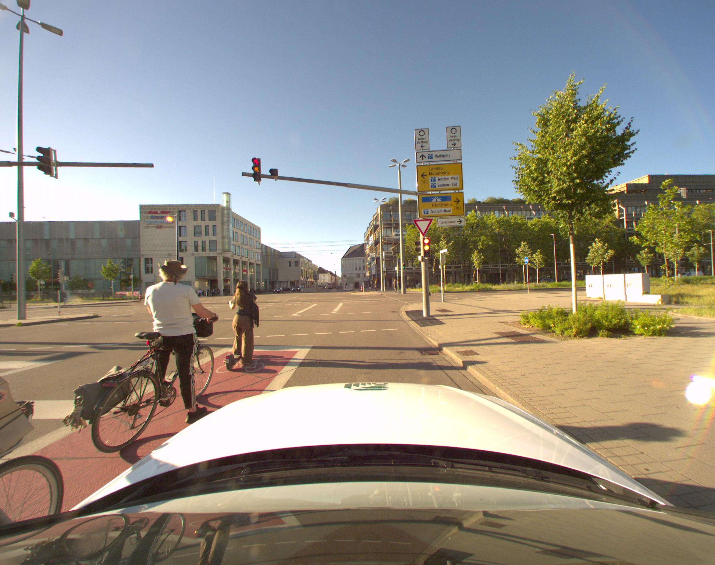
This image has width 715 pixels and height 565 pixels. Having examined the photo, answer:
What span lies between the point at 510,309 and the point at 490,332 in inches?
226

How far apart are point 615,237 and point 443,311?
231ft

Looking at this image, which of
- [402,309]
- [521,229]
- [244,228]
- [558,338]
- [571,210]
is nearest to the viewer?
[558,338]

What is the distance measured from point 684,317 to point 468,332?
6.22m

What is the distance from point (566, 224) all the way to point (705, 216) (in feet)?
302

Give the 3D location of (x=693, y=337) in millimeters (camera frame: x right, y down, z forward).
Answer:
(6694, 1135, 5420)

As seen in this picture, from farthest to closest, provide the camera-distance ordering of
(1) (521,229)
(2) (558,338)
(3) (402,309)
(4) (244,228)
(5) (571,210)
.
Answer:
(4) (244,228) > (1) (521,229) > (3) (402,309) > (5) (571,210) > (2) (558,338)

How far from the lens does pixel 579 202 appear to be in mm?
7209

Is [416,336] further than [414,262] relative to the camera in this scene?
No

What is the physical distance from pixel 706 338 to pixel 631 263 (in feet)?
291

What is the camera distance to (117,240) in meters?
60.1

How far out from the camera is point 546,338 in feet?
20.0

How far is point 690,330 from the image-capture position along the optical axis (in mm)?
6039

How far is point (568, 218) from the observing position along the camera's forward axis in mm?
7283

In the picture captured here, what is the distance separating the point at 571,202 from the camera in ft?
24.0

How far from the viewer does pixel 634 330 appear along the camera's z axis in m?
6.06

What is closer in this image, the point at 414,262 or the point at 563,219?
the point at 563,219

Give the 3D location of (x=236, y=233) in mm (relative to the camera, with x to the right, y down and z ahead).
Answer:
(-33179, -12433, 70554)

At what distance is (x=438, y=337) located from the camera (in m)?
7.09

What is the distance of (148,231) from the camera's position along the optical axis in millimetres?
60367

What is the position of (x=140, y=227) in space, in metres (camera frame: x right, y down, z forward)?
(-49.89, -11.80, 60.22)

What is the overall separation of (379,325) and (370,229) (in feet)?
221

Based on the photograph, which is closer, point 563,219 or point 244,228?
point 563,219
